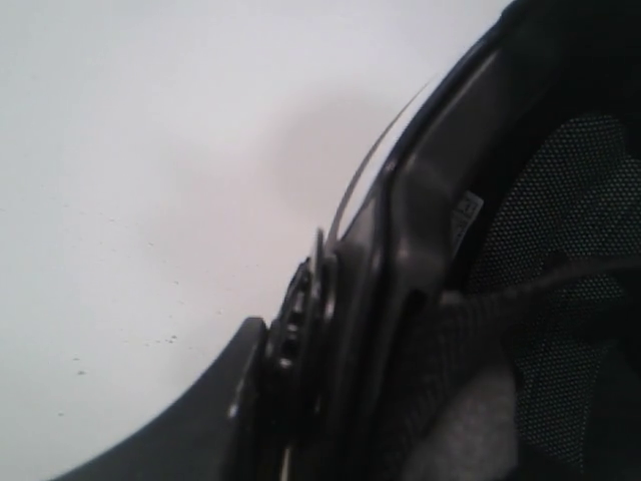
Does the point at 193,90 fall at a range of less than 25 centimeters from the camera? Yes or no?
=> No.
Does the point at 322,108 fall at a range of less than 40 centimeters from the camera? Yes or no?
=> No.
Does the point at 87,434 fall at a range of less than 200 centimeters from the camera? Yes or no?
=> Yes.
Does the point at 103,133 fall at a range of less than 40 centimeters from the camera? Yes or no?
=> No.
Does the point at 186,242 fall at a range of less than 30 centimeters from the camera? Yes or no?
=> No.
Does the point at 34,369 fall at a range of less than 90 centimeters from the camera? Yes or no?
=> Yes.
